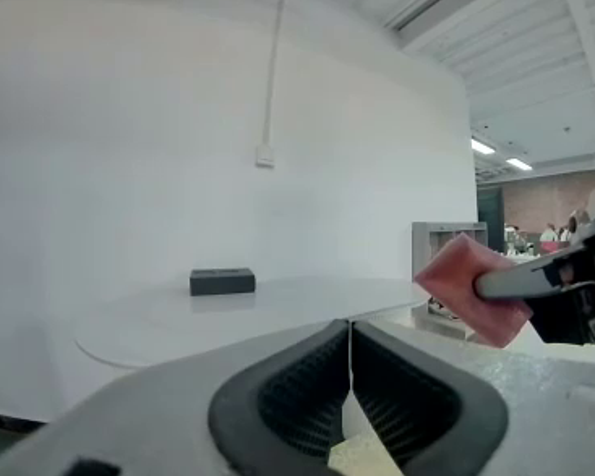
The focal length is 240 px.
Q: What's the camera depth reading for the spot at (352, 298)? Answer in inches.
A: 35.0 inches
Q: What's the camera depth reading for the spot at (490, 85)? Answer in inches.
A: 74.0 inches
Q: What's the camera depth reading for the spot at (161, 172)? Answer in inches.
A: 38.3 inches
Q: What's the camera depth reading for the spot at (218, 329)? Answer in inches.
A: 25.0 inches
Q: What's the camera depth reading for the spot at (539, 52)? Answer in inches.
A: 45.8 inches
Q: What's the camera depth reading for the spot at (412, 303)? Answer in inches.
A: 31.0 inches
